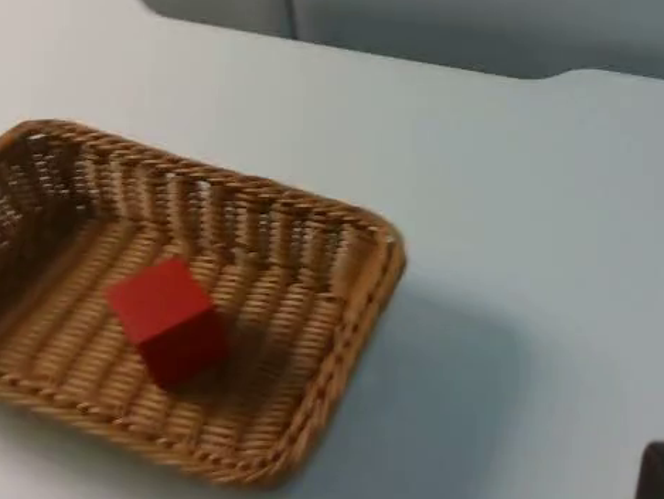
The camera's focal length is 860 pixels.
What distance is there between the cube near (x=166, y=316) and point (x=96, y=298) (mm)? 96mm
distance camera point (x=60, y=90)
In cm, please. 74.0cm
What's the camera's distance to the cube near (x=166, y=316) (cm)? 50.9cm
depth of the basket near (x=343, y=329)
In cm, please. 48.9cm
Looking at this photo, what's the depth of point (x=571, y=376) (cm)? 52.9cm
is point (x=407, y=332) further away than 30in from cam No
